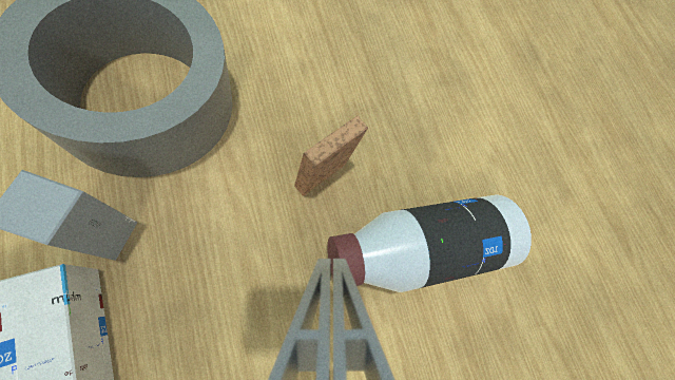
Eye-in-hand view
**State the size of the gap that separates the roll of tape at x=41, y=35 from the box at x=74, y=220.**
Approximately 22 millimetres

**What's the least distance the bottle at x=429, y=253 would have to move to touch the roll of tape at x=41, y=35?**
Approximately 96 millimetres

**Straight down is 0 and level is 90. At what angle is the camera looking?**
Approximately 22 degrees

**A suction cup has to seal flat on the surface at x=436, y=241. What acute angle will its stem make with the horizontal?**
Approximately 90 degrees

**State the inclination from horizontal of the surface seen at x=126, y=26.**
Approximately 90 degrees

